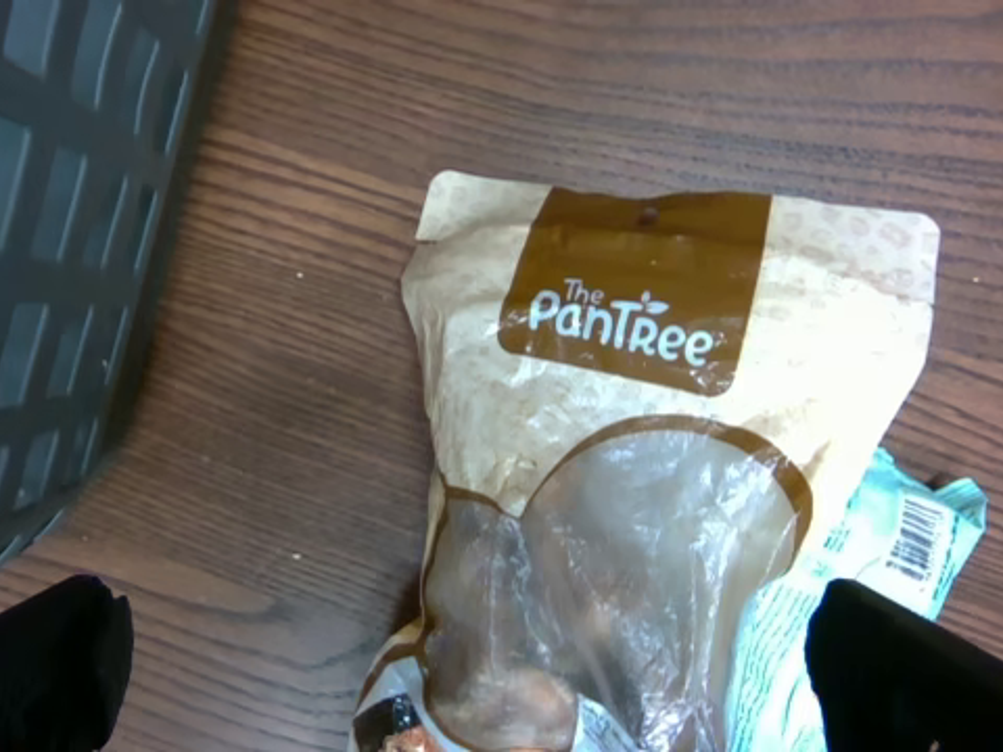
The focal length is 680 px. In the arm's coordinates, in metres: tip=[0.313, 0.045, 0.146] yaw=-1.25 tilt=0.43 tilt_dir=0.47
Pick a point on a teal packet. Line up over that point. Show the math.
Teal packet: at (922, 531)
Spot straight below the gripper: (466, 479)
Gap right in the picture ≈ 0.146 m
Gap up in the picture ≈ -0.017 m
Picture right, in the arm's axes = (cos(yaw), sin(yaw)) = (cos(-1.25), sin(-1.25)) = (0.315, -0.949)
Picture up, in the arm's axes = (-sin(yaw), cos(yaw)) = (0.949, 0.315)
Move = gap right × picture right + gap up × picture up = 0.146 × (0.315, -0.949) + (-0.017) × (0.949, 0.315) = (0.030, -0.144) m
Goal = tip + move = (0.313, 0.045) + (0.030, -0.144) = (0.343, -0.099) m
Distance to move = √(0.030² + (-0.144)²) = 0.147 m
Lined up before moving (within 0.02 m)? 0.147 ≥ 0.02, so no
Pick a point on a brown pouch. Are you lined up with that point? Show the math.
Brown pouch: at (673, 377)
Spot straight below the gripper: (466, 479)
Gap right in the picture ≈ 0.059 m
Gap up in the picture ≈ 0.032 m
Picture right, in the arm's axes = (cos(yaw), sin(yaw)) = (cos(-1.25), sin(-1.25)) = (0.315, -0.949)
Picture up, in the arm's axes = (-sin(yaw), cos(yaw)) = (0.949, 0.315)
Move = gap right × picture right + gap up × picture up = 0.059 × (0.315, -0.949) + 0.032 × (0.949, 0.315) = (0.049, -0.046) m
Goal = tip + move = (0.313, 0.045) + (0.049, -0.046) = (0.362, -0.001) m
Distance to move = √(0.049² + (-0.046)²) = 0.067 m
Lined up (within 0.02 m)? 0.067 ≥ 0.02, so no
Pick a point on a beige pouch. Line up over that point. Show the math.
Beige pouch: at (673, 420)
Spot straight below the gripper: (466, 479)
Gap right in the picture ≈ 0.059 m
Gap up in the picture ≈ 0.019 m
Picture right, in the arm's axes = (cos(yaw), sin(yaw)) = (cos(-1.25), sin(-1.25)) = (0.315, -0.949)
Picture up, in the arm's axes = (-sin(yaw), cos(yaw)) = (0.949, 0.315)
Move = gap right × picture right + gap up × picture up = 0.059 × (0.315, -0.949) + 0.019 × (0.949, 0.315) = (0.037, -0.050) m
Goal = tip + move = (0.313, 0.045) + (0.037, -0.050) = (0.350, -0.005) m
Distance to move = √(0.037² + (-0.050)²) = 0.062 m
Lined up before moving (within 0.02 m)? 0.062 ≥ 0.02, so no
